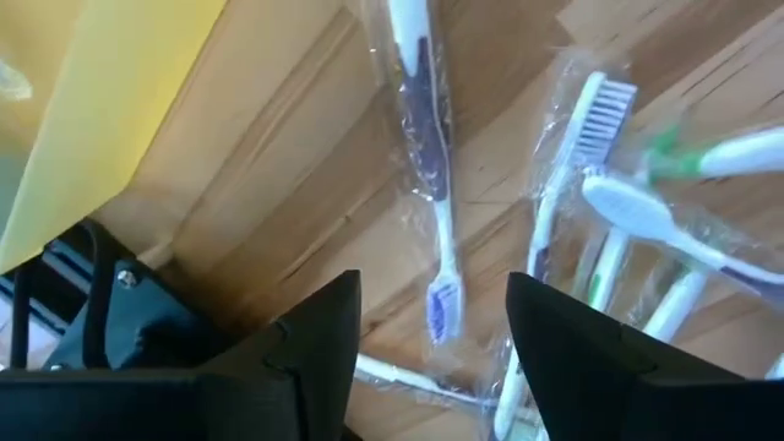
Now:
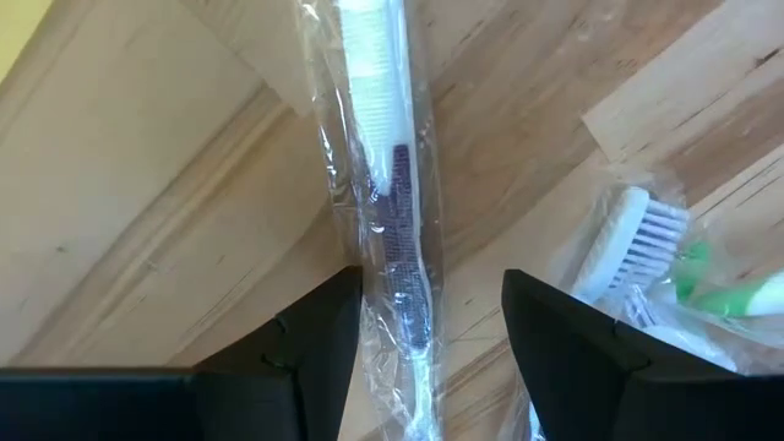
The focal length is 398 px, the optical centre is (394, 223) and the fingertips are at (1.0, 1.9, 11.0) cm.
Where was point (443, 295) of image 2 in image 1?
[462, 163]
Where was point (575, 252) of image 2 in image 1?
[550, 126]
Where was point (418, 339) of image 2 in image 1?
[439, 192]
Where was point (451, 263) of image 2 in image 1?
[465, 137]
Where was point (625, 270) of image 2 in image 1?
[586, 135]
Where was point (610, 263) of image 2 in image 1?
[573, 131]
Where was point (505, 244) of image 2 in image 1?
[501, 122]
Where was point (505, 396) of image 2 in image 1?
[515, 262]
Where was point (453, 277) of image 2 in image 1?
[468, 148]
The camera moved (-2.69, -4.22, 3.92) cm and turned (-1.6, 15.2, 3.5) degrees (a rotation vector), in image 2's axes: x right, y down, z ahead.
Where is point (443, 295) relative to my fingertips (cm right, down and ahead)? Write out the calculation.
Match in image 1: (462, 163)
Lens distortion: small
Corrected for the turn = (462, 163) rotated by (1.6, -15.2, -3.5) degrees = (352, 151)
Disparity in y = 151 - 295 = -144 px
Pixels from centre = 151 - 223 = -72 px
Depth = (focal length * move down - pixels from centre * move ahead) / disparity = (398 * (-4.22) - (-72) * 3.92) / (-144) = (-1679.56 - (-282.24)) / (-144) = -1397.32 / (-144) = 9.7 cm
Right of the camera = (x - centre x) * depth / focal length = (443 - 394) * 9.7 / 398 = 1.2 cm
Down from the camera = (y - centre y) * depth / focal length = (295 - 223) * 9.7 / 398 = 1.8 cm
Offset = (right, down, depth) - fingertips = (1.2, 1.8, 9.7) - (1.0, 1.9, 11.0) = (0.2, -0.1, -1.3) cm
Would the fingertips close on that exact spot? yes
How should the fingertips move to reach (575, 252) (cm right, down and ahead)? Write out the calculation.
Match in image 1: (550, 126)
Lens distortion: small
Corrected for the turn = (550, 126) rotated by (1.6, -15.2, -3.5) degrees = (432, 115)
Disparity in x = 432 - 575 = -143 px
Pixels from centre = 432 - 394 = 38 px
Depth = (focal length * move right - pixels from centre * move ahead) / disparity = (398 * (-2.69) - 38 * 3.92) / (-143) = (-1070.62 - 148.96) / (-143) = -1219.58 / (-143) = 8.5 cm
Right of the camera = (x - centre x) * depth / focal length = (575 - 394) * 8.5 / 398 = 3.9 cm
Down from the camera = (y - centre y) * depth / focal length = (252 - 223) * 8.5 / 398 = 0.6 cm
Offset = (right, down, depth) - fingertips = (3.9, 0.6, 8.5) - (1.0, 1.9, 11.0) = (2.9, -1.3, -2.5) cm
Would the fingertips close on that exact spot? no
